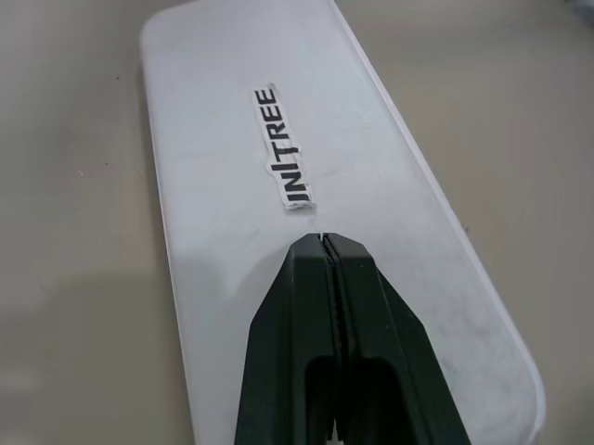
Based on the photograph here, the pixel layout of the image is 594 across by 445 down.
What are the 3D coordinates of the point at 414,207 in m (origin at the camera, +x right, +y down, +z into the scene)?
(0.035, -0.005, 0.104)

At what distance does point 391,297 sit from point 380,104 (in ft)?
0.26

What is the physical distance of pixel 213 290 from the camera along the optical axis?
3.91 inches

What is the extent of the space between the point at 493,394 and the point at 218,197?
0.290 feet

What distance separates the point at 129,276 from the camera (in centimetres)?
12.7

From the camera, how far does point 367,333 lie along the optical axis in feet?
0.20

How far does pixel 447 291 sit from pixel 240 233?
0.06m

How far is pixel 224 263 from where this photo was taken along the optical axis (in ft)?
0.34

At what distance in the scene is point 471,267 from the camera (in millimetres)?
96

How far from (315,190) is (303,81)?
0.05 metres

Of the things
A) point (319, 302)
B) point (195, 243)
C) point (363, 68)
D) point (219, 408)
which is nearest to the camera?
point (319, 302)

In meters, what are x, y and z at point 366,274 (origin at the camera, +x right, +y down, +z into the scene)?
(0.014, 0.010, 0.071)

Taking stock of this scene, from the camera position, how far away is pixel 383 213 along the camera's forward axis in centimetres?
10.4

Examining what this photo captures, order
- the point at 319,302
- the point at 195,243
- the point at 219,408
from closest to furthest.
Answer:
the point at 319,302
the point at 219,408
the point at 195,243

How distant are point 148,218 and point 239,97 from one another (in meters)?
0.06

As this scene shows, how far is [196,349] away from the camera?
9.3 cm

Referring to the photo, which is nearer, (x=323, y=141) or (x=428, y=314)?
(x=428, y=314)

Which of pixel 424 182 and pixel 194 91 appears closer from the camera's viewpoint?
pixel 424 182

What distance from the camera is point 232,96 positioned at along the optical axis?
0.13 metres

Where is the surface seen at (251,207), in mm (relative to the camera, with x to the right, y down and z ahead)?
(-13, -5, 108)

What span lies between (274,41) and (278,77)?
0.066 feet

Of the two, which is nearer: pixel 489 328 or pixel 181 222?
pixel 489 328

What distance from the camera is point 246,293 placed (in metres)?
0.10
